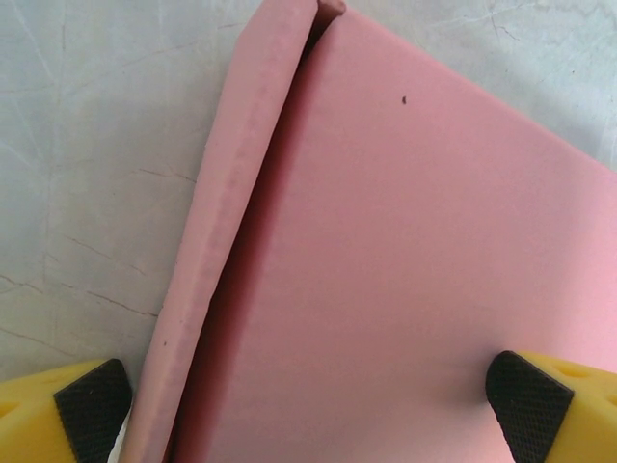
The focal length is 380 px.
* **camera range to the spot at <240, 123>:** 6.3 cm
* **range the spot at <250, 354> to the spot at <240, 123>:** 4.0 cm
* **depth of the spot at <276, 232>:** 6.5 cm
* **the spot at <432, 185> depth estimate:** 7.6 cm
